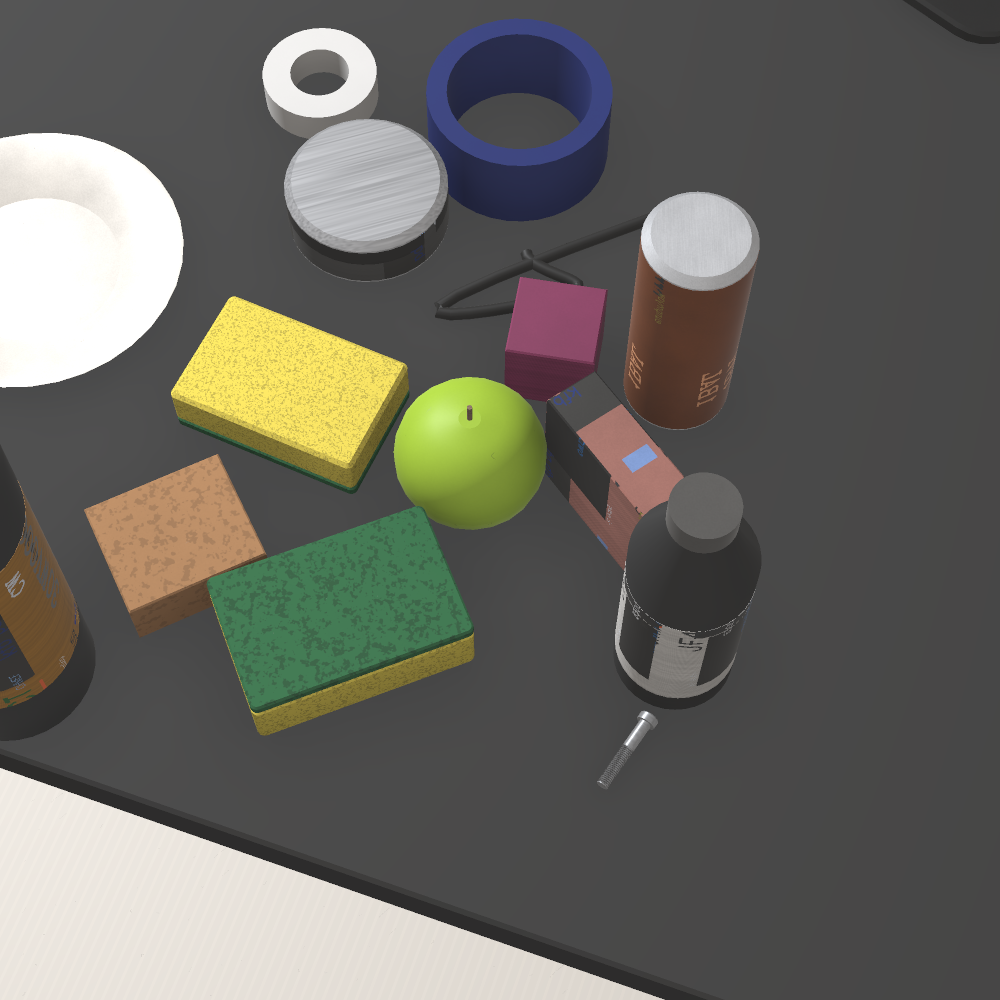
**Question:** what is distance of the box located at (174, 542) to the camera
Report lengths in mm.
**Answer:** 880mm.

**Question:** Would you say the bottle located at (686, 594) or the point at (971, 84) is farther from the camera?
**Answer:** The point at (971, 84).

**Question:** What's the distance to the can located at (688, 308) from the camera position (mm)?
**Answer:** 840mm.

